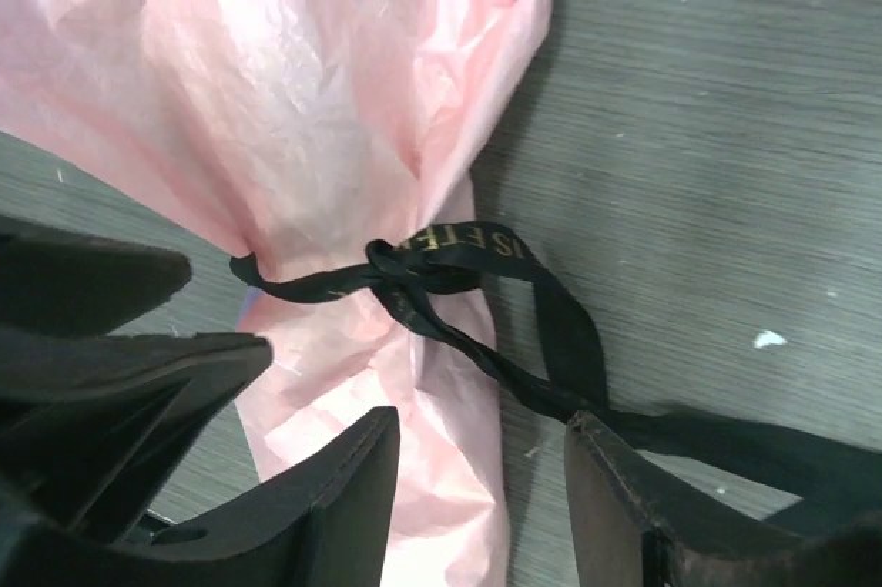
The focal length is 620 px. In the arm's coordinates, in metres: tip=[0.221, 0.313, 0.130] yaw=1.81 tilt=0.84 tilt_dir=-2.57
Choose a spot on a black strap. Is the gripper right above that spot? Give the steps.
Black strap: pixel (855, 483)
Going straight down, the gripper lands at: (568, 372)
Error right in the image ≈ 0.107 m
Error up in the image ≈ -0.039 m
Image right, in the arm's axes = (cos(yaw), sin(yaw)) = (cos(1.81), sin(1.81)) = (-0.237, 0.972)
Image up, in the arm's axes = (-sin(yaw), cos(yaw)) = (-0.972, -0.237)
Move = error right * image right + error up * image up = 0.107 * (-0.237, 0.972) + (-0.039) * (-0.972, -0.237) = (0.013, 0.113) m
Goal = tip + move = (0.221, 0.313) + (0.013, 0.113) = (0.234, 0.426) m
Distance to move = sqrt(0.013^2 + 0.113^2) = 0.114 m
Lined up (within 0.02 m)? 0.114 >= 0.02, so no
